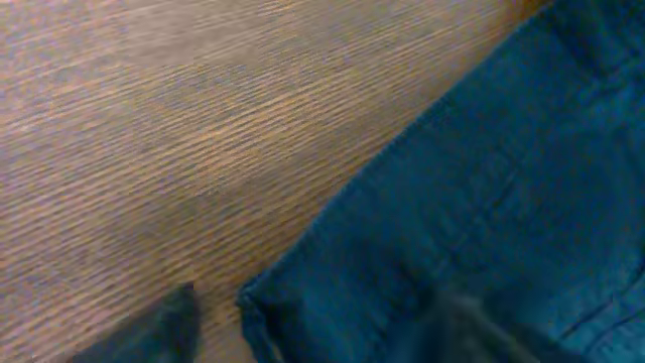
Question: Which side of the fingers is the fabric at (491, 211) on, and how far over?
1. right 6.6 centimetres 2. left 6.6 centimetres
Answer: 1

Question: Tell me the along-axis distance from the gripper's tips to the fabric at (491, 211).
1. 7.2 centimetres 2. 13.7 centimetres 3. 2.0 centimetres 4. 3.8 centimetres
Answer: 4

